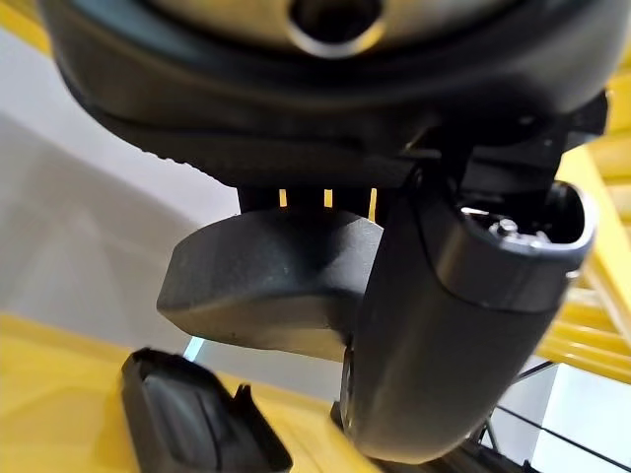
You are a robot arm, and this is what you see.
Can you measure point column 322, row 252 to point column 322, row 141?
A) 5.2 cm
B) 3.4 cm
C) 1.5 cm
D) 2.2 cm
Answer: A
How much farther from the camera is point column 355, row 363 than point column 504, row 62?
A) 2.5 cm
B) 4.7 cm
Answer: B
How far back from the lens is point column 172, row 267?
A) 12.5 cm
B) 26.8 cm
Answer: A
Depth of point column 419, row 168 from the viewer?
A) 28.0 cm
B) 13.3 cm
C) 6.3 cm
Answer: C
Tell me how far into the scene point column 322, row 252 sits, measured from the camera.
A) 45.5 cm
B) 21.5 cm
C) 10.1 cm
D) 96.6 cm
Answer: C
